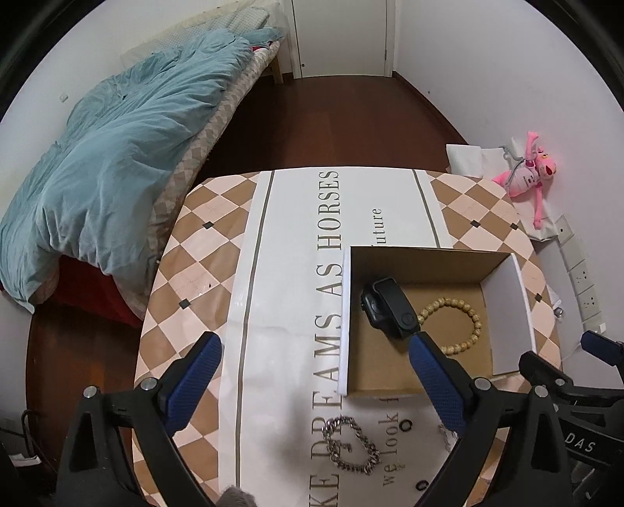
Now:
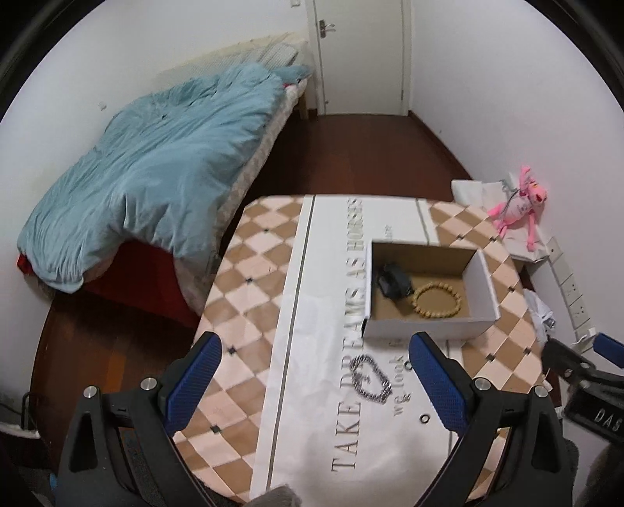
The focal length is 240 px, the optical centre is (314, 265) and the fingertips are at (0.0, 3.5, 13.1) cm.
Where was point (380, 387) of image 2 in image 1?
[365, 456]
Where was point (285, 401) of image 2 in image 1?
[243, 471]
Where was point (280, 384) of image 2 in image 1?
[233, 452]
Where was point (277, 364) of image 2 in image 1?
[227, 426]
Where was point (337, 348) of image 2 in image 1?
[305, 406]
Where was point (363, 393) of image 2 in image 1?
[342, 463]
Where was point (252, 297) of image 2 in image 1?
[188, 328]
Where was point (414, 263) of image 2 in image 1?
[417, 272]
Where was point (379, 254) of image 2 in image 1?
[364, 265]
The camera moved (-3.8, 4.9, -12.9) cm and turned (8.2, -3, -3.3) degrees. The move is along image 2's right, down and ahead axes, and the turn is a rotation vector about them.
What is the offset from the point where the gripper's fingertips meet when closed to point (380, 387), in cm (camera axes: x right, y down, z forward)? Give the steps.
Match in image 1: (365, 456)
Lens distortion: too large to triangulate
Estimated depth ≈ 26.7 cm
Right of the camera ≈ 8.4 cm
Down from the camera ≈ 15.5 cm
From the fingertips = (right, down, depth) - fingertips = (8.4, 15.5, 26.7) - (0.0, 3.5, 13.1) = (8.4, 12.0, 13.6) cm
Between the fingers? no
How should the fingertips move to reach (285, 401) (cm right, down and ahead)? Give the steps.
Match in image 1: (243, 471)
Lens distortion: too large to triangulate
Estimated depth ≈ 26.6 cm
Right of the camera ≈ -3.6 cm
Down from the camera ≈ 17.1 cm
From the fingertips = (right, down, depth) - fingertips = (-3.6, 17.1, 26.6) - (0.0, 3.5, 13.1) = (-3.6, 13.6, 13.5) cm
Between the fingers? no
